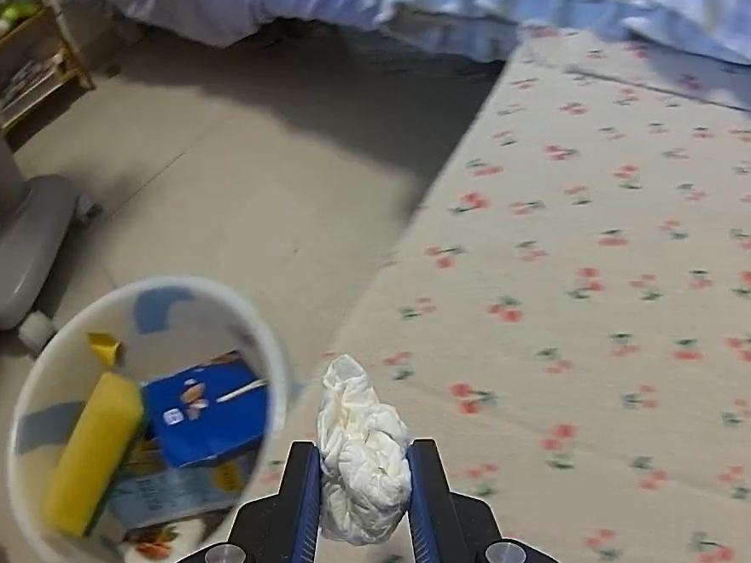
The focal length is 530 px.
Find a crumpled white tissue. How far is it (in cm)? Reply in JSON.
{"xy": [363, 464], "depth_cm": 11.0}
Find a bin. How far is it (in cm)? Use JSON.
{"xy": [37, 397], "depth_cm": 28.2}
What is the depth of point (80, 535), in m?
0.246
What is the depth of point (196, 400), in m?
0.299
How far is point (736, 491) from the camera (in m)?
0.160
